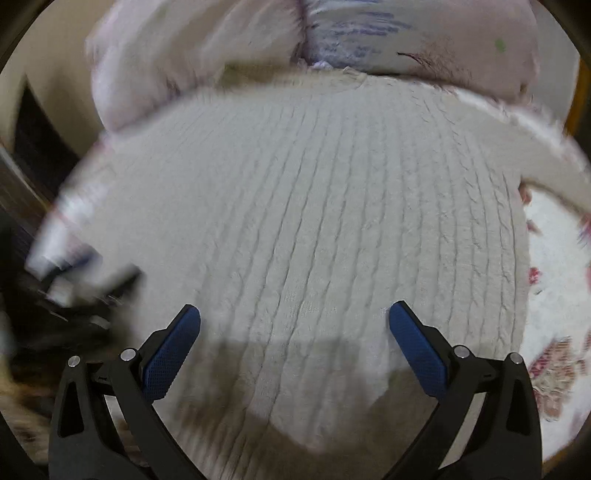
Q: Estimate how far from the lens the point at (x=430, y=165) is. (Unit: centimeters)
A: Around 18.3 cm
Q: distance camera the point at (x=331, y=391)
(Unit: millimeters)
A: Around 112 mm
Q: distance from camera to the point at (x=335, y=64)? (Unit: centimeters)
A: Around 31.9 cm
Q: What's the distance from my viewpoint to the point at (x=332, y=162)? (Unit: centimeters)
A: Around 21.2 cm
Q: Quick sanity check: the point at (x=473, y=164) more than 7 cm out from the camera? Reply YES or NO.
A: YES
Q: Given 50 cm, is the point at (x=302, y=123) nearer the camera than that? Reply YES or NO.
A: YES
